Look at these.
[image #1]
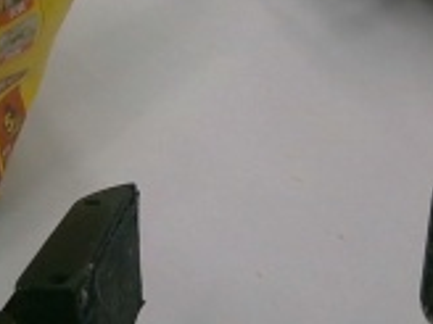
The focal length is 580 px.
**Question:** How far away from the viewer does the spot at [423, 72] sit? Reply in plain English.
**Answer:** 0.337 metres, roughly.

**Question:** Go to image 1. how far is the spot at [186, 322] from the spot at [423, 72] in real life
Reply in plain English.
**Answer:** My estimate is 0.221 metres.

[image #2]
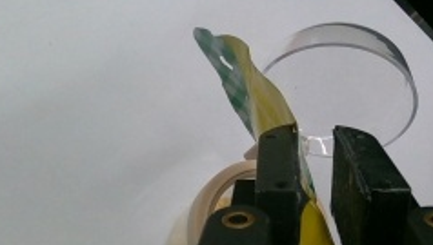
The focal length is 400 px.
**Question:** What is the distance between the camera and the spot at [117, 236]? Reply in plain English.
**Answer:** Somewhere near 0.278 metres.

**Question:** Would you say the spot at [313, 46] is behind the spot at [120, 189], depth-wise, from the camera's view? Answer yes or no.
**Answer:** no

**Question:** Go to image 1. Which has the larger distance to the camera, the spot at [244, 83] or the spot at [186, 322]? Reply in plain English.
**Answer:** the spot at [244, 83]

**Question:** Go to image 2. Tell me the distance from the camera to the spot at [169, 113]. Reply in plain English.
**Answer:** About 0.327 metres from the camera.

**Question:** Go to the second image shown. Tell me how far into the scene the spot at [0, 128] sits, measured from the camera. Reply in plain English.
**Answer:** 0.291 metres, roughly.

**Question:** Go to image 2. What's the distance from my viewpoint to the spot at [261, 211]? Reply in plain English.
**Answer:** The camera is 0.076 metres from the spot at [261, 211].

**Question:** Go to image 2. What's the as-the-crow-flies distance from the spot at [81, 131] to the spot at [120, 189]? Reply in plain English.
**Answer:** roughly 0.052 metres

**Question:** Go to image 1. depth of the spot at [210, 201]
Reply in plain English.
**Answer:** Depth: 0.229 metres.

